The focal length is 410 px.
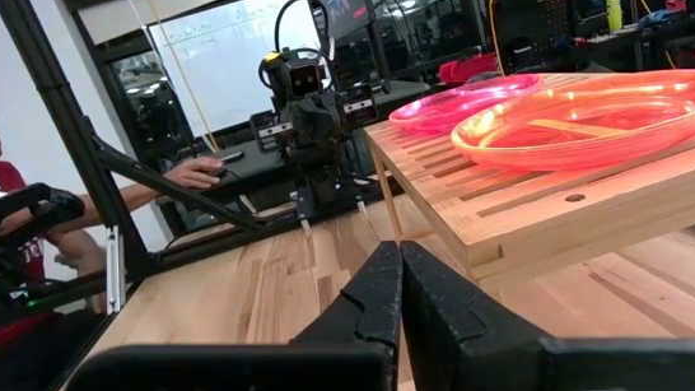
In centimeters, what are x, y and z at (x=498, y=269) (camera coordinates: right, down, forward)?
(6.8, 3.3, 18.4)

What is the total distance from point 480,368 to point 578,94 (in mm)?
308

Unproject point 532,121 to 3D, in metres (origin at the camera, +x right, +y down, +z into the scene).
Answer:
(0.135, -0.054, 0.294)

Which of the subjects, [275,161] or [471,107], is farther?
[275,161]

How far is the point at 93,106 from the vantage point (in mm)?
3070

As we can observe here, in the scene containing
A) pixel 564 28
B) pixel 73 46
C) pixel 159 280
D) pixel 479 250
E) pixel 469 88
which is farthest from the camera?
pixel 73 46

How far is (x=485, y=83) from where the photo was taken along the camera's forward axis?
0.472 metres

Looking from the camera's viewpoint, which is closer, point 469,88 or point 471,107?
point 471,107

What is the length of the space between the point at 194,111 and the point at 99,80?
0.776 meters

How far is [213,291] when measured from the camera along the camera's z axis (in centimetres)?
61.6

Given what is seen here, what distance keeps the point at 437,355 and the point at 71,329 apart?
2.403 feet

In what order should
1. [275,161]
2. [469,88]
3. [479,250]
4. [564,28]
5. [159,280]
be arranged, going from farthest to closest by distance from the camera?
[564,28] > [275,161] > [159,280] > [469,88] > [479,250]

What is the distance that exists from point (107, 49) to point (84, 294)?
3.127m

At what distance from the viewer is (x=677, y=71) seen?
25.5cm

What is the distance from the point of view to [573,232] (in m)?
0.181

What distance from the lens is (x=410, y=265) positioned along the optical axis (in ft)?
0.288

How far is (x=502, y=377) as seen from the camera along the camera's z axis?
0.047m

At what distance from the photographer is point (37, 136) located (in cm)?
270.1

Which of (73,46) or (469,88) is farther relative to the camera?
(73,46)

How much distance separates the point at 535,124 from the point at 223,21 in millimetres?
3172

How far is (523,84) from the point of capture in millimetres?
435

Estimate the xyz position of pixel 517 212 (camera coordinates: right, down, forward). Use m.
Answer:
(0.081, 0.008, 0.193)

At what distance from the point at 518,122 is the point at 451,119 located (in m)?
0.100
